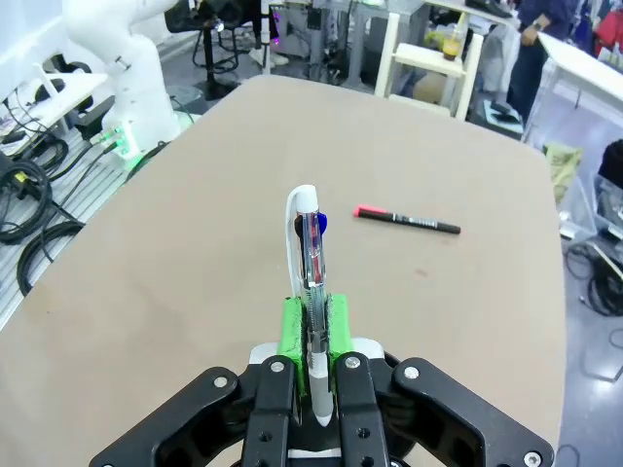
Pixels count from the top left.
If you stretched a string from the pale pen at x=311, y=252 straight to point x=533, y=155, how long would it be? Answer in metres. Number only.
0.60
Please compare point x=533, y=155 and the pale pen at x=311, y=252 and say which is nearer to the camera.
pale pen at x=311, y=252
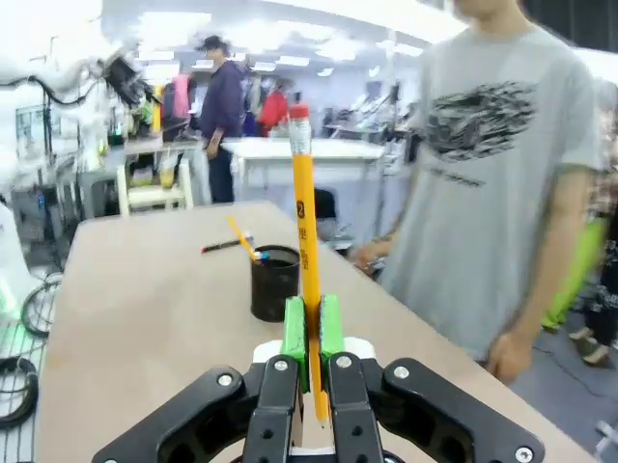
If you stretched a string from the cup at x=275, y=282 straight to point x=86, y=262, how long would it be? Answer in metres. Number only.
0.44
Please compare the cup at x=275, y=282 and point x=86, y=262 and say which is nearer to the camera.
cup at x=275, y=282
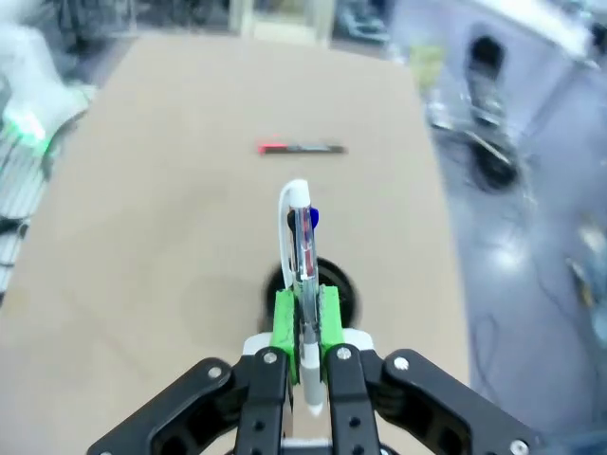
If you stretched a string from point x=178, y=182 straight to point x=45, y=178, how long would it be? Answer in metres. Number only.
0.36
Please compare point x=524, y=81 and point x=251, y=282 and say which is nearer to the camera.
point x=251, y=282
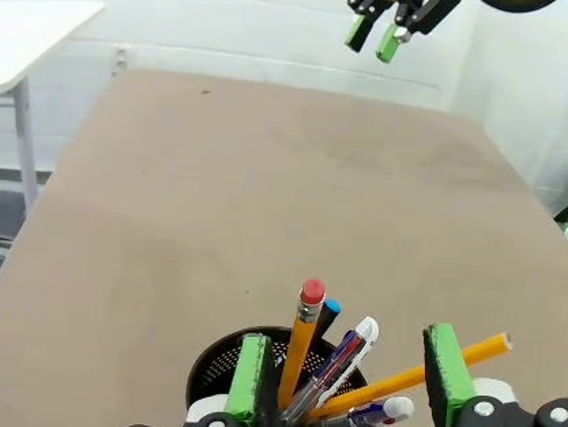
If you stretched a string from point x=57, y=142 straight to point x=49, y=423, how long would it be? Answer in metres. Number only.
1.83
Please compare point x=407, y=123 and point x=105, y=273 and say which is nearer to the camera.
point x=105, y=273
